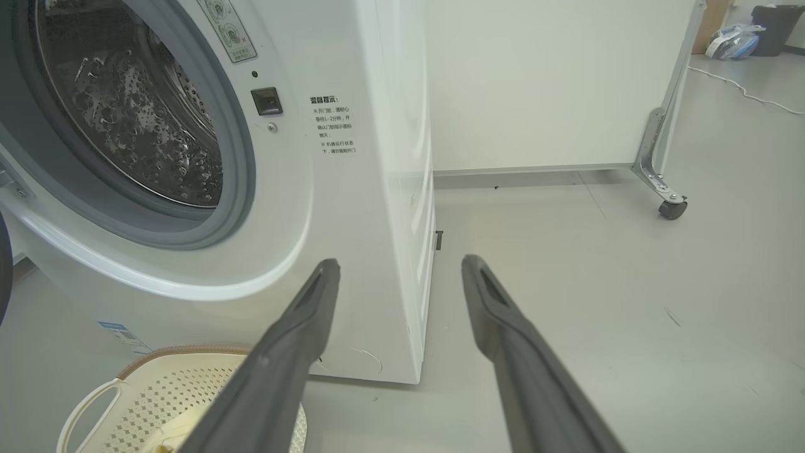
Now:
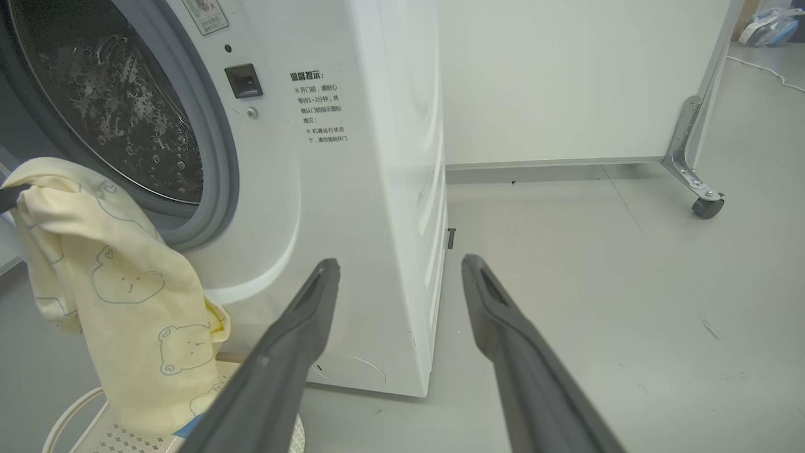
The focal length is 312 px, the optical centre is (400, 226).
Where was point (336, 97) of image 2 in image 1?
[347, 117]
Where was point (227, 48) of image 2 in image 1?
[254, 73]
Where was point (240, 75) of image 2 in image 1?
[264, 96]
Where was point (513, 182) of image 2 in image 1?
[496, 187]
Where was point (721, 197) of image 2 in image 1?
[684, 200]
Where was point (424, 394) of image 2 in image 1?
[417, 381]
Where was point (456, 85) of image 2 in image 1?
[442, 97]
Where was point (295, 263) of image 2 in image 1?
[303, 259]
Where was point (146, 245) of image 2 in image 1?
moved
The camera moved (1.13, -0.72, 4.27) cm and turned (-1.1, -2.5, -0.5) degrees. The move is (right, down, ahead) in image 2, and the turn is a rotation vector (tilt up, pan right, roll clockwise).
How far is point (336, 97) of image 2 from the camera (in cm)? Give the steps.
Match in image 1: (347, 117)
Lens distortion: small
Corrected for the turn = (347, 117) rotated by (1.1, 2.5, 0.5) degrees = (362, 111)
Shift in x = 362 − 336 = 26 px
Pixels from centre = 362 − 400 = -38 px
Depth = (focal length × move right − pixels from centre × move ahead) / shift = (312 × 1.13 − (-38) × 4.27) / 26 = (352.56 − (-162.26)) / 26 = 514.82 / 26 = 19.8 cm
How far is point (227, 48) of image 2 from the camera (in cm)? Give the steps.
Match in image 1: (254, 73)
Lens distortion: small
Corrected for the turn = (254, 73) rotated by (1.1, 2.5, 0.5) degrees = (270, 67)
Shift in x = 270 − 227 = 43 px
Pixels from centre = 270 − 400 = -130 px
Depth = (focal length × move right − pixels from centre × move ahead) / shift = (312 × 1.13 − (-130) × 4.27) / 43 = (352.56 − (-555.1)) / 43 = 907.66 / 43 = 21.1 cm
